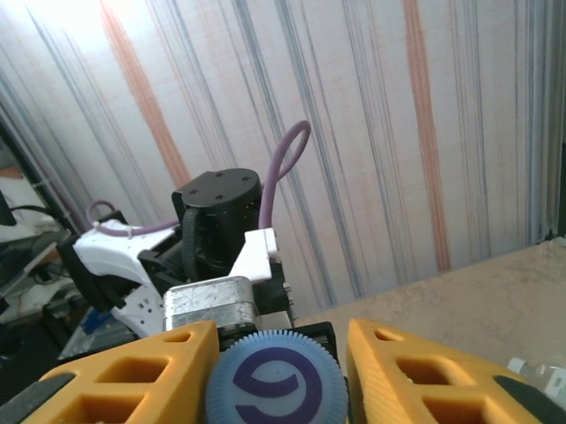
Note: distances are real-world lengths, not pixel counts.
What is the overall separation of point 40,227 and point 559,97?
1090mm

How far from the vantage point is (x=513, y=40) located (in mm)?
671

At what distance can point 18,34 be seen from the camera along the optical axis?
600 mm

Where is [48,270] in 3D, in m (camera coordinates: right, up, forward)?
(-0.487, -0.127, 0.723)

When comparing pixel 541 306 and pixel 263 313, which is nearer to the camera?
pixel 263 313

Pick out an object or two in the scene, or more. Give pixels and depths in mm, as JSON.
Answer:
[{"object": "blue cap", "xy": [276, 381], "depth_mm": 80}]

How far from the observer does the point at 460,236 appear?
849 millimetres

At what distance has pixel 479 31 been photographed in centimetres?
66.2

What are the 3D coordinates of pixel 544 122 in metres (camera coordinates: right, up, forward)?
(0.553, 0.184, 0.724)

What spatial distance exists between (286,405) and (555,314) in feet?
2.50

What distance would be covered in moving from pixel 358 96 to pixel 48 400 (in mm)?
715

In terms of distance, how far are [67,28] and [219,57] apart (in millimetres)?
264

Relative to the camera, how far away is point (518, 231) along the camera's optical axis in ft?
2.81

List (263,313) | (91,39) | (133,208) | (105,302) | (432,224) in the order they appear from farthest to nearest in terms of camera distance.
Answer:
1. (432,224)
2. (133,208)
3. (91,39)
4. (105,302)
5. (263,313)

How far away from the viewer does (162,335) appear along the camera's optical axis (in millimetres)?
82

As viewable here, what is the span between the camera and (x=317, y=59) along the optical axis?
66.0 centimetres

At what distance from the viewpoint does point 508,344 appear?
1.988 ft

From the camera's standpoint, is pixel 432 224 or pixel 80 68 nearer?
pixel 80 68
